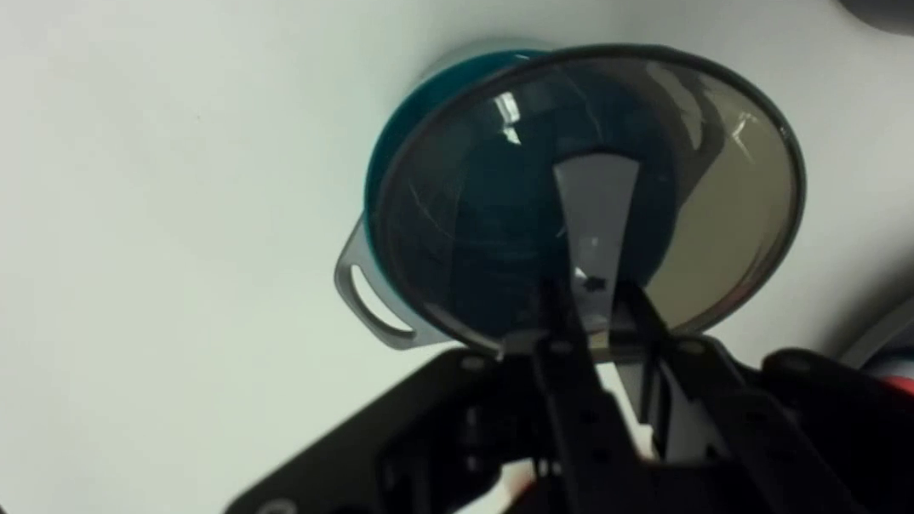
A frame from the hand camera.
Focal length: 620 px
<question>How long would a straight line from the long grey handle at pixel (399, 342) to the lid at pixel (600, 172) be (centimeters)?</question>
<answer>I'd say 11.9 cm.</answer>
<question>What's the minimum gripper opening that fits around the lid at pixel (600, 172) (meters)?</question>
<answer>Looks like 0.073 m.</answer>
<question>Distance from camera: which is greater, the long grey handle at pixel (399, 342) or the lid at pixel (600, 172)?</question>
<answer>The long grey handle, by depth.</answer>
